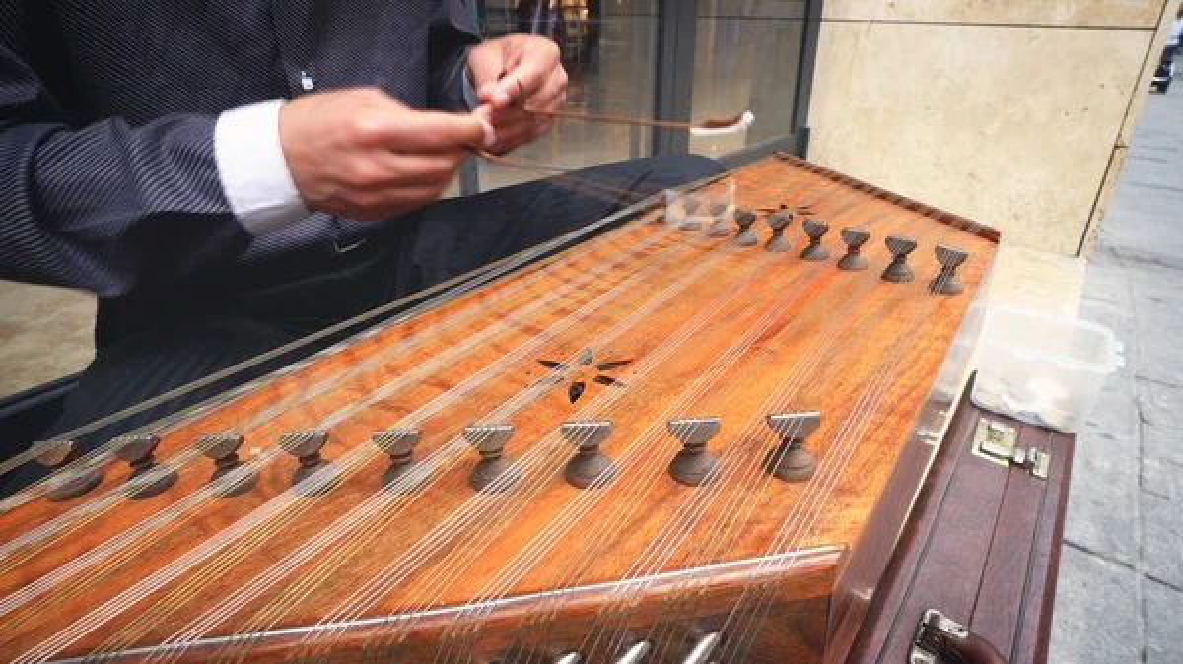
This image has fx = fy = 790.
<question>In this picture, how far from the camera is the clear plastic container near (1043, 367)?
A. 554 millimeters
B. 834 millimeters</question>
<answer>B. 834 millimeters</answer>
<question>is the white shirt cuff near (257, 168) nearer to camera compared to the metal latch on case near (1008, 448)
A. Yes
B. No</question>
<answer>A. Yes</answer>
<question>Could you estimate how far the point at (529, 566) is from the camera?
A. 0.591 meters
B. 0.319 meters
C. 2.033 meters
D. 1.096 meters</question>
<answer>B. 0.319 meters</answer>
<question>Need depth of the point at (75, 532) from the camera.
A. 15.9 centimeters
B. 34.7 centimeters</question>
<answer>B. 34.7 centimeters</answer>
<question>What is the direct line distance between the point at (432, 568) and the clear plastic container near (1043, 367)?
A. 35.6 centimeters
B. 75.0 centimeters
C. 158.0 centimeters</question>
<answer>B. 75.0 centimeters</answer>
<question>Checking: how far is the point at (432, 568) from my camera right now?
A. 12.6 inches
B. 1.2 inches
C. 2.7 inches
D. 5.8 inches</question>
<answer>A. 12.6 inches</answer>
